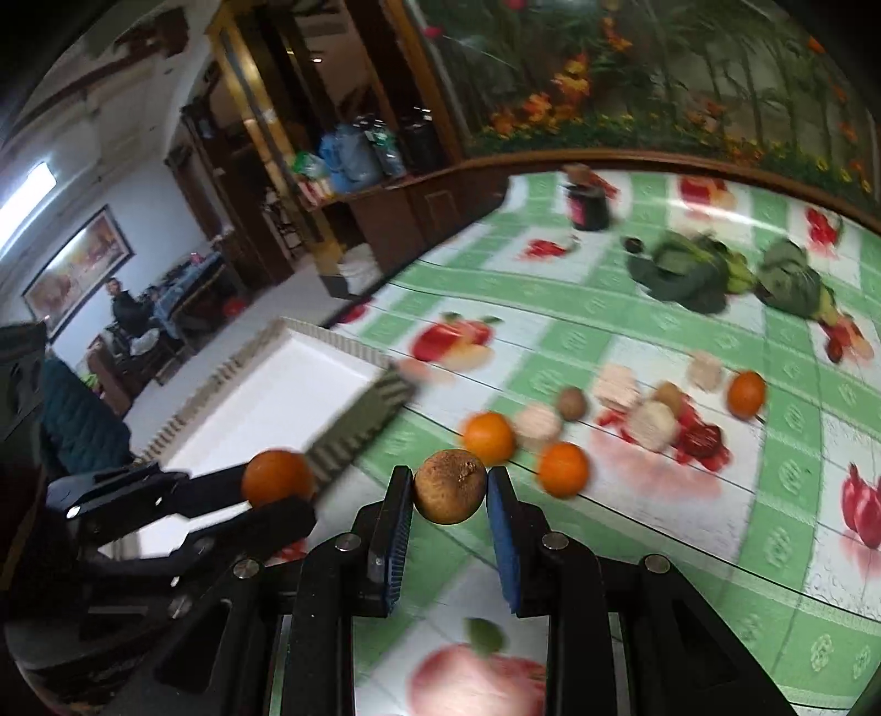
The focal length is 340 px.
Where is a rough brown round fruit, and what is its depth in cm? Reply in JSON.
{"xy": [449, 494], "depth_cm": 11.0}
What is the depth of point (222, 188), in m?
2.487
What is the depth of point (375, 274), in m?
1.879
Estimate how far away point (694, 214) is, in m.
0.334
